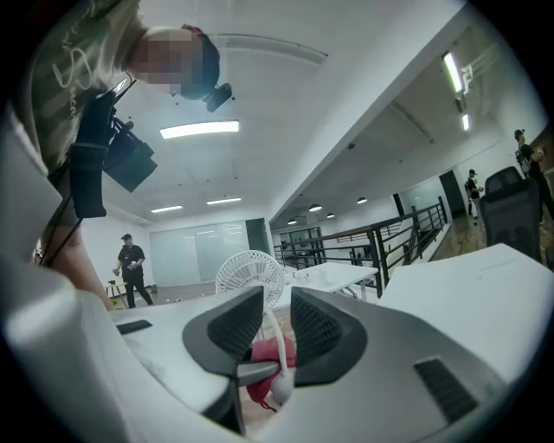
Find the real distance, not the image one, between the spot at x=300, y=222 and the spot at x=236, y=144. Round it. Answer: 4.82 m
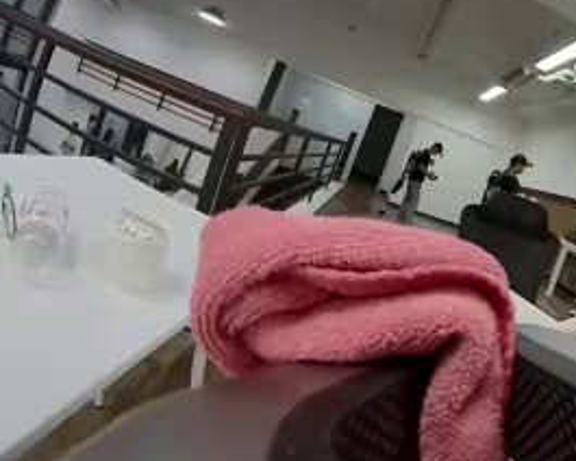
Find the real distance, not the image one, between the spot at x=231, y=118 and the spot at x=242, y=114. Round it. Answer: 0.05 m
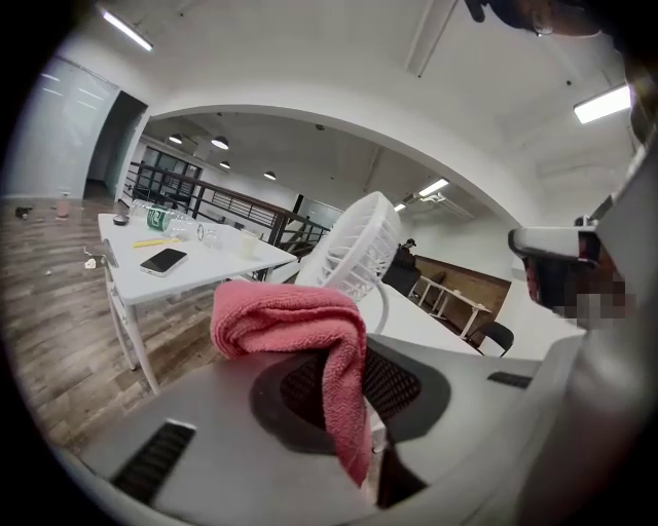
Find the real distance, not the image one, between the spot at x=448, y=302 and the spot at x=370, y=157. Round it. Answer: 4.36 m
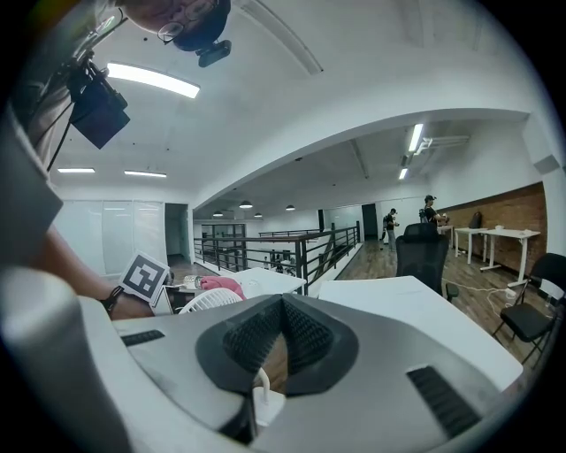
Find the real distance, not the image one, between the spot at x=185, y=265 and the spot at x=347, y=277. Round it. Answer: 4.76 m
